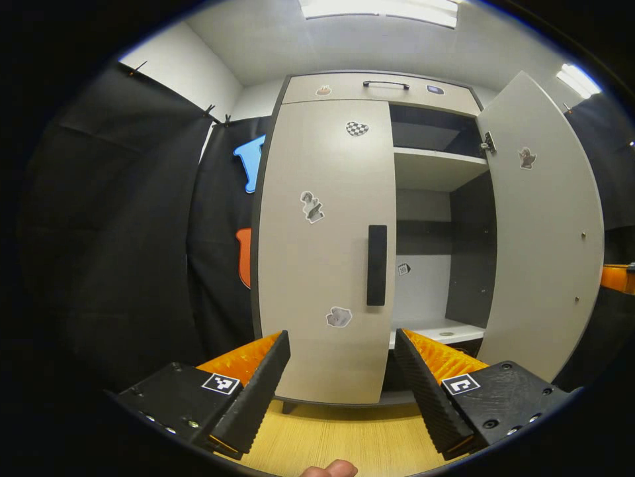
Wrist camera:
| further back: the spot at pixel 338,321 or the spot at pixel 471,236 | spot at pixel 471,236 |
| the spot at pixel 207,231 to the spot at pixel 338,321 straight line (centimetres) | 78 |
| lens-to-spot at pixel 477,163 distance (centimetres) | 33 |
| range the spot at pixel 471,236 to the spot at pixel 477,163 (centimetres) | 23 |
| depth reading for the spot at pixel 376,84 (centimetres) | 37 |
